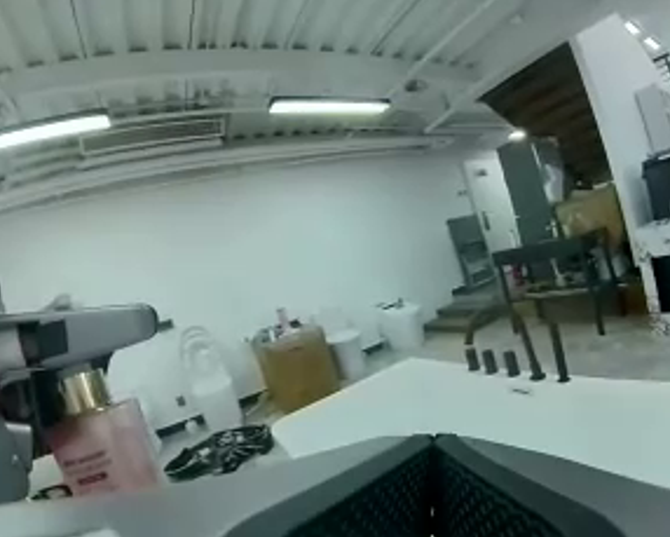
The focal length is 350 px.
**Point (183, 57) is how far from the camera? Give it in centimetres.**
Approximately 232.8 centimetres.

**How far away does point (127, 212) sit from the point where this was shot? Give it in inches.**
About 140.6 inches.

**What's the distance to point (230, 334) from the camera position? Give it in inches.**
148.7 inches or so.

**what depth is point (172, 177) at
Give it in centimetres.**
About 375.9 centimetres.

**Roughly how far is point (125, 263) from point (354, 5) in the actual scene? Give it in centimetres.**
About 310.2 centimetres.

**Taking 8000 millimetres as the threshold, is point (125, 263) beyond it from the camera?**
no

